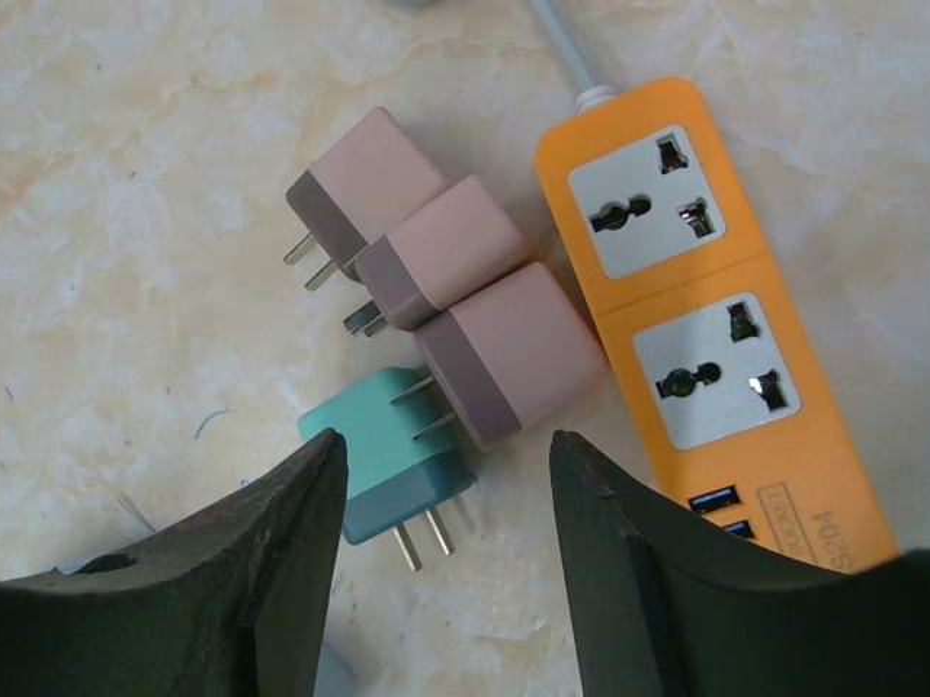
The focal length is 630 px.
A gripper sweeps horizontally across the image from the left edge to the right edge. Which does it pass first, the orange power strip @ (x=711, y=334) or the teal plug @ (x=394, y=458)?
The teal plug.

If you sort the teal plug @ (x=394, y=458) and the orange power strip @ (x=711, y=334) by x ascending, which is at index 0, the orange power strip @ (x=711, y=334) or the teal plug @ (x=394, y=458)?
The teal plug.

